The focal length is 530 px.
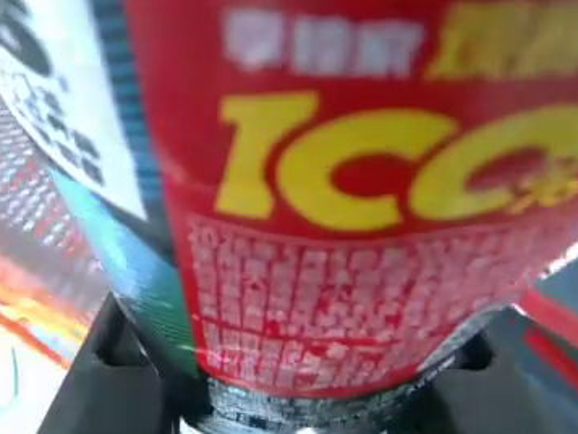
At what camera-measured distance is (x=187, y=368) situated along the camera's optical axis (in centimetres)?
6.8

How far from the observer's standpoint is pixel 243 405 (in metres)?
0.073

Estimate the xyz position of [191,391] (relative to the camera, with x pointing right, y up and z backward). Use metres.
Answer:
(-0.014, -0.024, -0.074)

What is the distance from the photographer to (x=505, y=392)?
8.4 centimetres

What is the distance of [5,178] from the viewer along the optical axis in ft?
1.403

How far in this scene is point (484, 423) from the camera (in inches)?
3.09

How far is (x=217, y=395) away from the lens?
0.237 feet

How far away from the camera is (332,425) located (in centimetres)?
7.8

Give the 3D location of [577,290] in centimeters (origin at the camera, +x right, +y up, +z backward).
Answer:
(39.9, -10.3, -79.7)

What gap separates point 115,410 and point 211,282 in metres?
0.039

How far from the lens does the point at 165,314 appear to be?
5.9cm

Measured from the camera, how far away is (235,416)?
3.01 inches

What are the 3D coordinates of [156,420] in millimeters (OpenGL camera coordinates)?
(-19, -30, -77)
